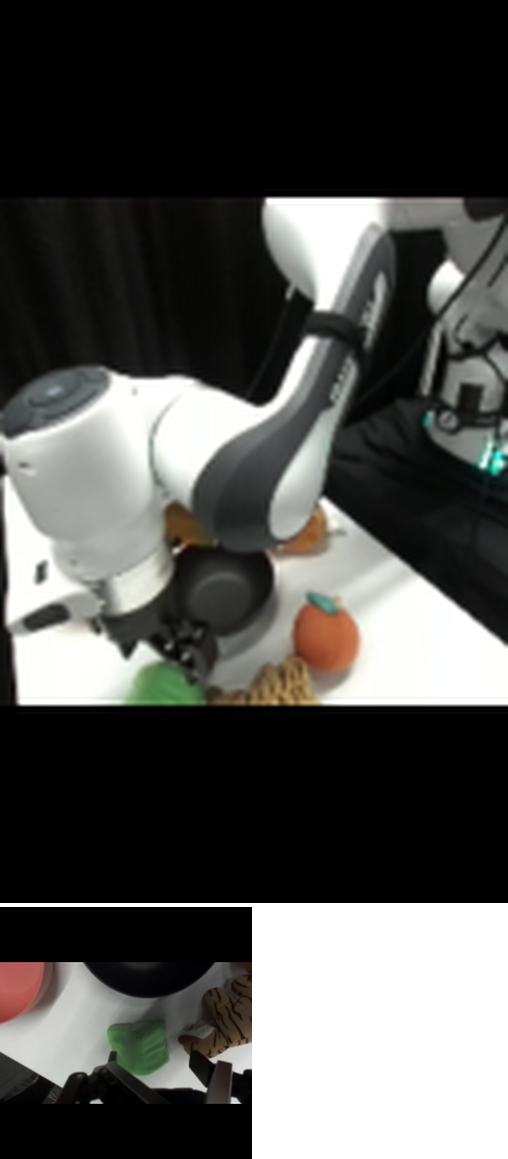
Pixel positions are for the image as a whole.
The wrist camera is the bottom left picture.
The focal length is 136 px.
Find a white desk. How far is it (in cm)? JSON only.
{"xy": [79, 1031], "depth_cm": 23.4}
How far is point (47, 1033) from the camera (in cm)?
23.4
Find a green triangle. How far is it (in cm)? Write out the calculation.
Pixel: (139, 1047)
Opposite edges: (135, 1022), (141, 1075)
Apparent span = sqrt((141 - 135)^2 + (1075 - 1022)^2) = 53 px
Physical span: about 8.1 cm
Distance from the camera = focal length * physical span / apparent span = 136 * 8.1 / 53 = 20.8 cm
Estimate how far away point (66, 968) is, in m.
0.208
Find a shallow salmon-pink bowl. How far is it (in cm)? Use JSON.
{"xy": [23, 988], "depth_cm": 21.3}
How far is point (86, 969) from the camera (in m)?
0.209
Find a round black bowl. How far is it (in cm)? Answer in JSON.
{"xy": [149, 977], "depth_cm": 20.3}
